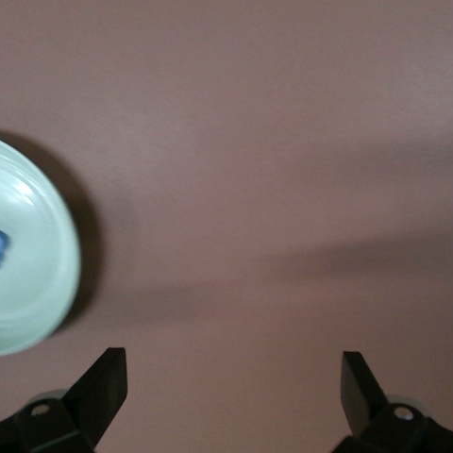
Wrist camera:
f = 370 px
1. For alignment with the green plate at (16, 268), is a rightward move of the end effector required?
No
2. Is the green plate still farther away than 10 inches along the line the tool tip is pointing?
No
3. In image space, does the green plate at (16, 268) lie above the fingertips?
Yes
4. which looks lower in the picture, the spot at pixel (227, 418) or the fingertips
The spot at pixel (227, 418)
